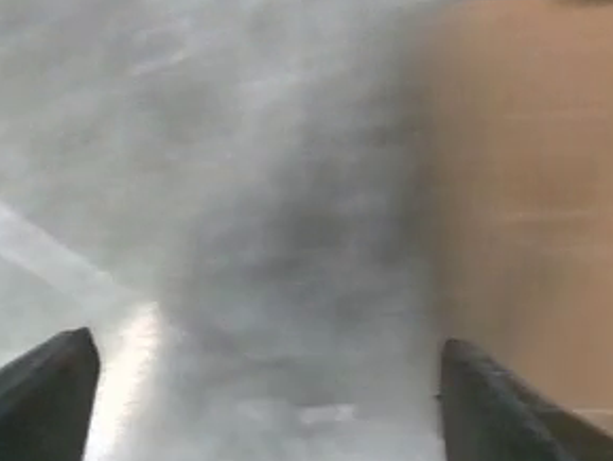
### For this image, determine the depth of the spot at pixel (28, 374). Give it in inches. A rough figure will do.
5

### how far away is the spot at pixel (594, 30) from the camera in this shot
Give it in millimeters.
208

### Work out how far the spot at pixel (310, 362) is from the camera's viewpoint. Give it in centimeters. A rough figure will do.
26

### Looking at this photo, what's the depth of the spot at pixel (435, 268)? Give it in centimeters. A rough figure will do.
27

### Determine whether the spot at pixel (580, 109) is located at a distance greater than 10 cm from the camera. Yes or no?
Yes

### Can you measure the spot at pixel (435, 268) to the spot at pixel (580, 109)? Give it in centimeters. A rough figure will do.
8

